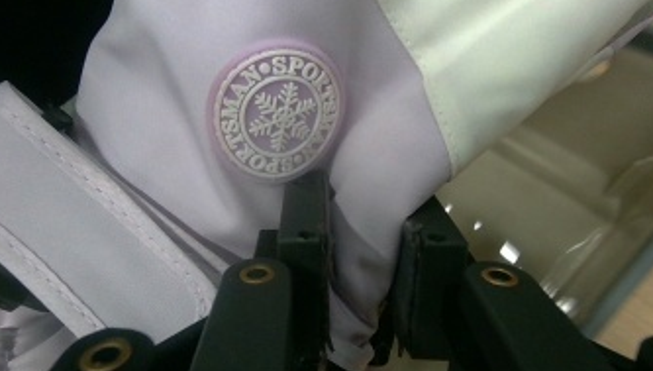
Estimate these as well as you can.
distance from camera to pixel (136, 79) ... 0.082 meters.
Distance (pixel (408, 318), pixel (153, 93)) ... 0.067 meters.
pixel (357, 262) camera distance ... 0.092 meters.
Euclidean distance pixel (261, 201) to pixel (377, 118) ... 0.030 meters.
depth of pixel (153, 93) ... 0.082 meters.
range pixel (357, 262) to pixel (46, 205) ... 0.063 meters.
